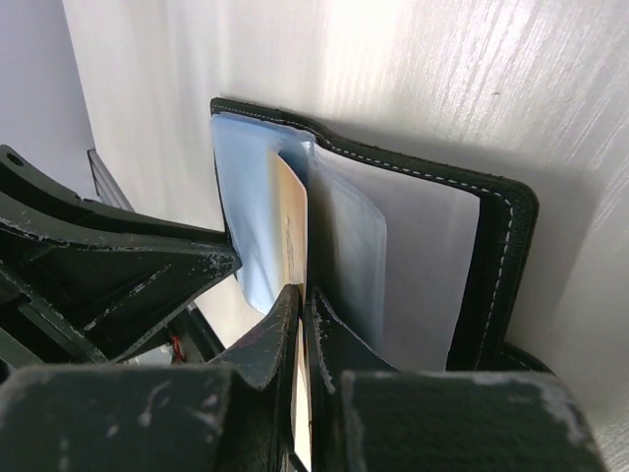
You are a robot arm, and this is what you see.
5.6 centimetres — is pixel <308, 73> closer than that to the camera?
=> No
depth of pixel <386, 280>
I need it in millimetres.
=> 127 millimetres
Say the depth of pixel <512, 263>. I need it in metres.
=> 0.087 metres
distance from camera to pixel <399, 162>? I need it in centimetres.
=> 10.5 centimetres
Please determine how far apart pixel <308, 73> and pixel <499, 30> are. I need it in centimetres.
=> 6.7 centimetres
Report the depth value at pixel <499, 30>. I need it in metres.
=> 0.079 metres
